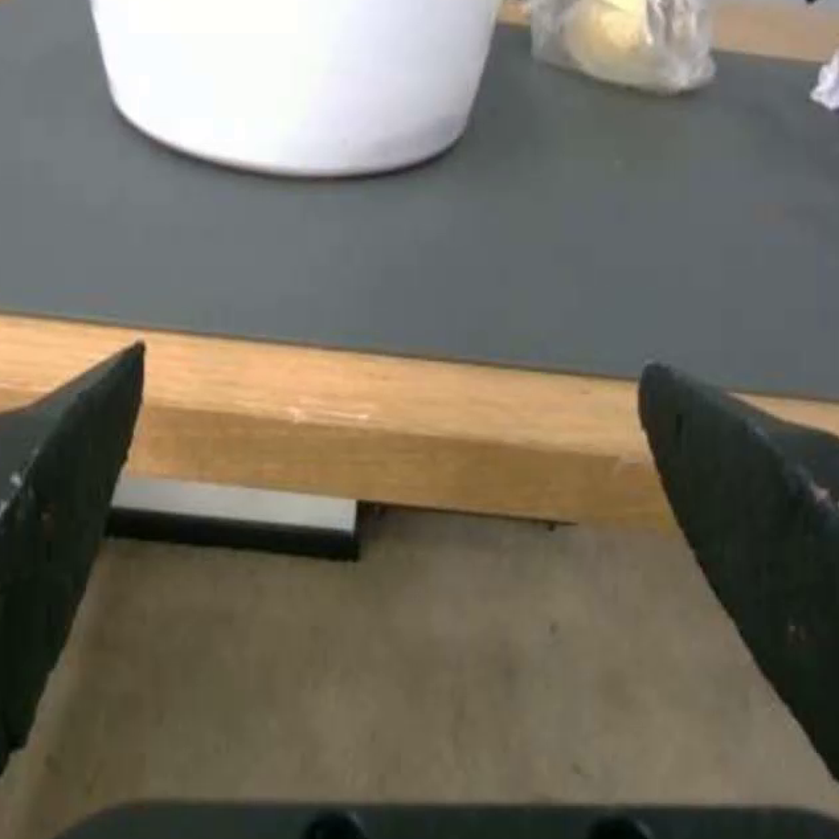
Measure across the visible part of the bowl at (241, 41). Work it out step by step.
Actual size ≈ 17.4 cm
Edges: (98, 41), (490, 41)
Size in the image = 490 − 98 = 392 px
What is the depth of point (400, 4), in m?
0.240
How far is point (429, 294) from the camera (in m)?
0.224
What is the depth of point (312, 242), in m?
0.239
